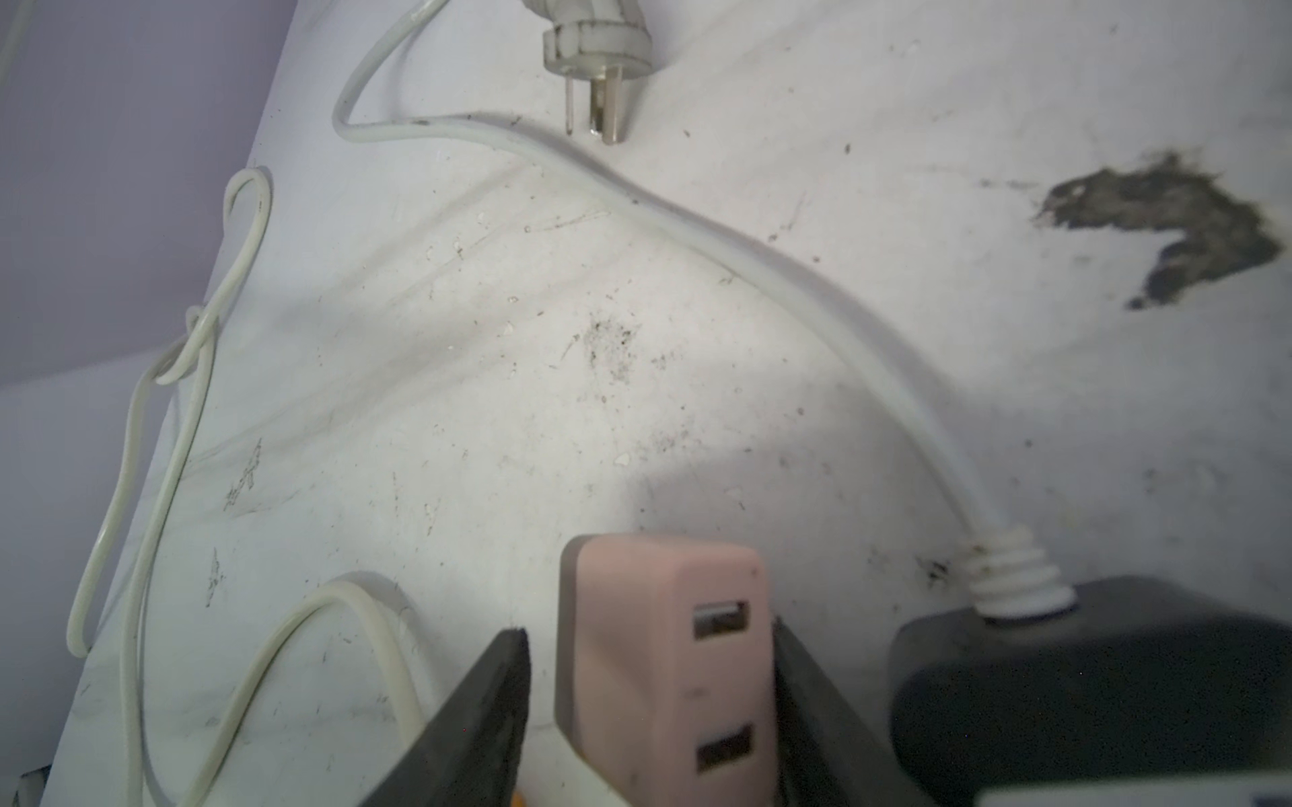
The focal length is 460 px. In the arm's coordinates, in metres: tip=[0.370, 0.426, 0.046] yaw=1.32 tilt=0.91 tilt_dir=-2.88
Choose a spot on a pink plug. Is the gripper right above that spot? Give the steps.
Pink plug: pixel (663, 662)
Where the gripper would land: (682, 629)
Offset right in the image ≈ 0.018 m, ignoring height (the point only appears left of the landing spot because of the viewpoint)
Offset up in the image ≈ 0.003 m
Image right, in the arm's axes = (cos(yaw), sin(yaw)) = (cos(1.32), sin(1.32)) = (0.248, 0.969)
Image up, in the arm's axes = (-sin(yaw), cos(yaw)) = (-0.969, 0.248)
Move = offset right × image right + offset up × image up = 0.018 × (0.248, 0.969) + 0.003 × (-0.969, 0.248) = (0.002, 0.018) m
Target = tip + move = (0.370, 0.426) + (0.002, 0.018) = (0.372, 0.444) m
Distance to move = √(0.002² + 0.018²) = 0.018 m
Lined up (within 0.02 m)? 0.018 < 0.02, so yes
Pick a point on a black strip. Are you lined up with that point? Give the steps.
Black strip: pixel (1083, 686)
Where the gripper would land: (682, 629)
Offset right in the image ≈ 0.070 m
Offset up in the image ≈ 0.005 m, ignoring height (the point only appears below the landing spot because of the viewpoint)
Image right, in the arm's axes = (cos(yaw), sin(yaw)) = (cos(1.32), sin(1.32)) = (0.248, 0.969)
Image up, in the arm's axes = (-sin(yaw), cos(yaw)) = (-0.969, 0.248)
Move = offset right × image right + offset up × image up = 0.070 × (0.248, 0.969) + 0.005 × (-0.969, 0.248) = (0.013, 0.069) m
Target = tip + move = (0.370, 0.426) + (0.013, 0.069) = (0.383, 0.495) m
Distance to move = √(0.013² + 0.069²) = 0.070 m
Lined up (within 0.02 m)? 0.070 ≥ 0.02, so no
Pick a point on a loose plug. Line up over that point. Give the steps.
Loose plug: pixel (595, 49)
Where the gripper would land: (682, 629)
Offset right in the image ≈ -0.006 m
Offset up in the image ≈ 0.148 m
Image right, in the arm's axes = (cos(yaw), sin(yaw)) = (cos(1.32), sin(1.32)) = (0.248, 0.969)
Image up, in the arm's axes = (-sin(yaw), cos(yaw)) = (-0.969, 0.248)
Move = offset right × image right + offset up × image up = -0.006 × (0.248, 0.969) + 0.148 × (-0.969, 0.248) = (-0.145, 0.031) m
Target = tip + move = (0.370, 0.426) + (-0.145, 0.031) = (0.225, 0.457) m
Distance to move = √((-0.145)² + 0.031²) = 0.148 m
Already lined up (within 0.02 m)? 0.148 ≥ 0.02, so no
